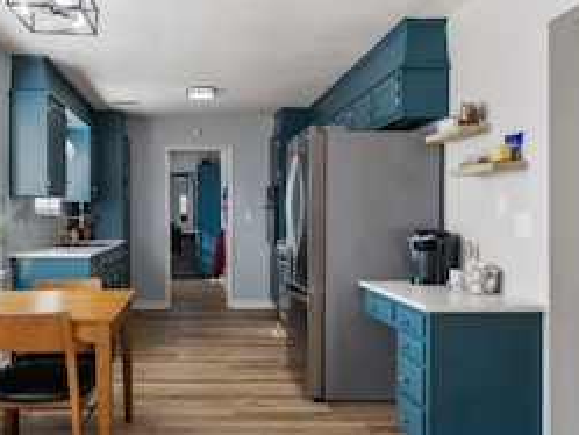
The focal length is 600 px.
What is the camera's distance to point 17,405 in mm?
2456

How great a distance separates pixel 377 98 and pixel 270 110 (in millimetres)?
3240

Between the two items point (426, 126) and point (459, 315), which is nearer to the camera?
point (459, 315)

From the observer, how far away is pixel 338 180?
160 inches

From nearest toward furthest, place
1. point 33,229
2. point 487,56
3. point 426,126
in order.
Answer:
point 487,56, point 426,126, point 33,229

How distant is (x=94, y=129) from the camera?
6782mm

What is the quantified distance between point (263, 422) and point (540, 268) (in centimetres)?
174

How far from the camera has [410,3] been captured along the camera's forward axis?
374 cm

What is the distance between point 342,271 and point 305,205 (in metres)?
0.51

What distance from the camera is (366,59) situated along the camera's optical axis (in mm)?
4891

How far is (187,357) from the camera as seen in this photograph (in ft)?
16.8

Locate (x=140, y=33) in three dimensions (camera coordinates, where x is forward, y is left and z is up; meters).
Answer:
(4.11, 1.08, 1.31)

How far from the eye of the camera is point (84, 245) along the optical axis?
20.0 ft

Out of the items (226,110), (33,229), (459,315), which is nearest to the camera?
(459,315)

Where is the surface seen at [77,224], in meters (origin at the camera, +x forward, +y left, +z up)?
(6.67, 2.51, -0.08)

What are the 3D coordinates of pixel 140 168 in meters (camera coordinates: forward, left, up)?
(7.84, 2.06, 0.67)

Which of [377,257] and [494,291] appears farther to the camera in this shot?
[377,257]

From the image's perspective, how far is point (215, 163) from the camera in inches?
464

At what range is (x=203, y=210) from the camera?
11.5 metres

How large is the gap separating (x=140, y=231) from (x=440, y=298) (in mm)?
5348

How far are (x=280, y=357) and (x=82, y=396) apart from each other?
281 centimetres

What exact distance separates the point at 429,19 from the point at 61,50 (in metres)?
2.72

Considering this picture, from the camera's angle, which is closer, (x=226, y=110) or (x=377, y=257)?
(x=377, y=257)
